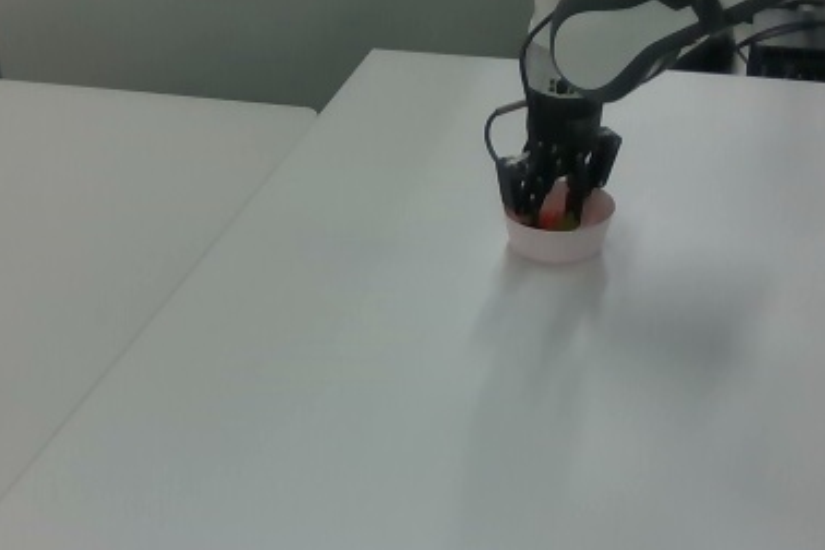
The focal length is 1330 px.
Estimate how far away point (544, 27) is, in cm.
125.9
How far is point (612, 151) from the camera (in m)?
1.393
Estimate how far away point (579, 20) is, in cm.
112.9
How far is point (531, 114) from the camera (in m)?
1.334
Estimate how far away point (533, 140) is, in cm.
134.4
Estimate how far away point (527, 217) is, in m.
1.401
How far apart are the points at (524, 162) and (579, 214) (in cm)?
11.2
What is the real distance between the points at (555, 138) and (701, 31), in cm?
26.1
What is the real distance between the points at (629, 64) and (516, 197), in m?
0.263
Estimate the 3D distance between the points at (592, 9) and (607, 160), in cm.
29.7
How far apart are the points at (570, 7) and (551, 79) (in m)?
0.144
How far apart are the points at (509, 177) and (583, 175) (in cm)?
9.0
